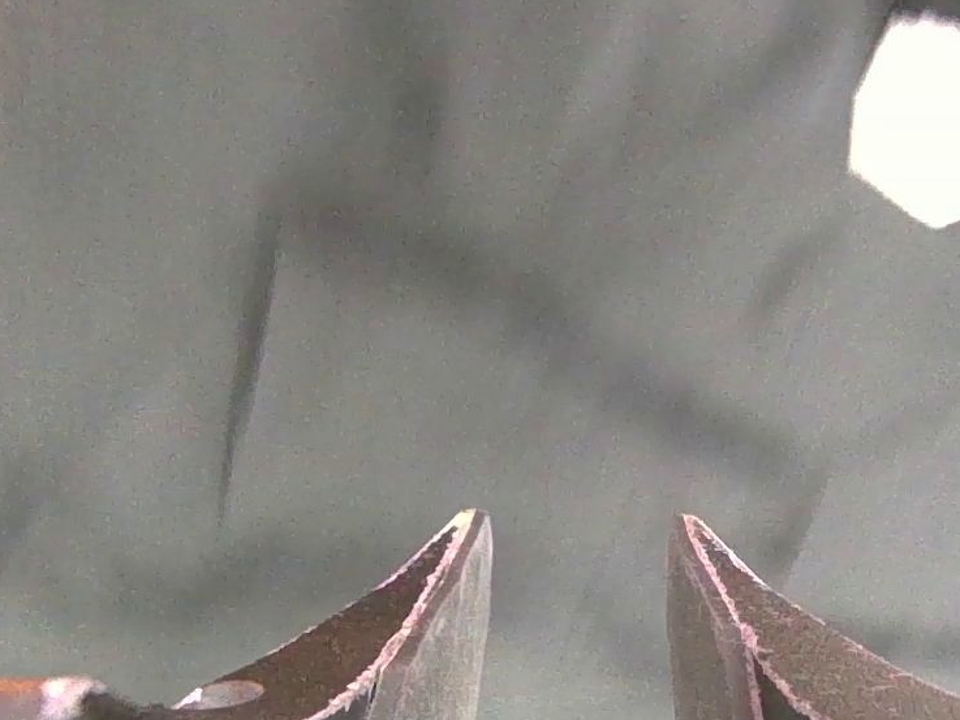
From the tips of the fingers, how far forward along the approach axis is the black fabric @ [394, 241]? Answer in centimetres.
11.2
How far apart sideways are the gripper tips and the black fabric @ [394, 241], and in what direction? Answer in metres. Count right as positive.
-0.053
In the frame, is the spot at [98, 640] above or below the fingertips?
below
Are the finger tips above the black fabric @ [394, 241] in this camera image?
no
